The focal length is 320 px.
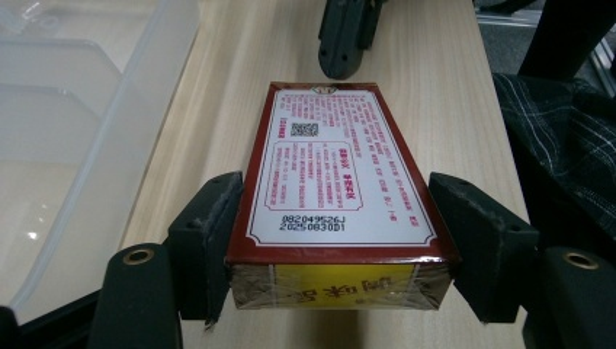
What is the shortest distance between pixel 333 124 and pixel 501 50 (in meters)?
1.235

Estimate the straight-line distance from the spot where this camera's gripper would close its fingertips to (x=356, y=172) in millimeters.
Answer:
22

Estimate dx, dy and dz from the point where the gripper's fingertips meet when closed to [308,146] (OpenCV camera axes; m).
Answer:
(-0.009, -0.017, -0.009)

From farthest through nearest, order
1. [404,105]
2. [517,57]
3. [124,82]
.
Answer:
[517,57], [404,105], [124,82]

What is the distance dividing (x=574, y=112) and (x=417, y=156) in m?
0.153

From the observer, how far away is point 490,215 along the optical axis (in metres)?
0.066

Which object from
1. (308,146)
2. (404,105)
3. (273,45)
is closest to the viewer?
(308,146)

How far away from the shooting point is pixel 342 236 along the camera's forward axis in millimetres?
75

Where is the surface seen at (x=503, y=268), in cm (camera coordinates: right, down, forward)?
(3.9, 1.9, 6.2)

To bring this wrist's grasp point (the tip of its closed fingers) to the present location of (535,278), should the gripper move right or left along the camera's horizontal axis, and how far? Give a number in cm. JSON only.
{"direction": "right", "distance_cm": 3.5}

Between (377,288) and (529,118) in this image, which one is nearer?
(377,288)

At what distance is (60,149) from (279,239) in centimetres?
14.3

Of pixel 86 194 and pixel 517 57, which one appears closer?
pixel 86 194

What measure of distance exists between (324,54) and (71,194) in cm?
12.3

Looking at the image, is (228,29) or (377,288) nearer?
(377,288)

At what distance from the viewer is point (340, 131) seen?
114 millimetres

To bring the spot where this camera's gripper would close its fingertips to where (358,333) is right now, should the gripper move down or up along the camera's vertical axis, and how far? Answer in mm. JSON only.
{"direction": "down", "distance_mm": 60}

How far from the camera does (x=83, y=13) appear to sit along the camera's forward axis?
0.749ft

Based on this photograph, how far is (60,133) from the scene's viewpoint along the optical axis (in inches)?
5.57

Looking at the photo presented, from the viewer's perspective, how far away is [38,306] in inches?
3.82

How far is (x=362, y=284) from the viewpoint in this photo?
2.91 inches

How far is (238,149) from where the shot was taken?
0.578 feet

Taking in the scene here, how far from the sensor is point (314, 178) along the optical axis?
92 millimetres

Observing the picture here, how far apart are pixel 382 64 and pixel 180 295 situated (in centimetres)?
18.7

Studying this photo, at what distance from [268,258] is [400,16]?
222mm

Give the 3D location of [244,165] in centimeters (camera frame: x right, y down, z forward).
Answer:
(-3.4, -0.5, 17.1)

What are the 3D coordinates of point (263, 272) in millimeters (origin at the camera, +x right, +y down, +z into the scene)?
(-10, 22, 72)
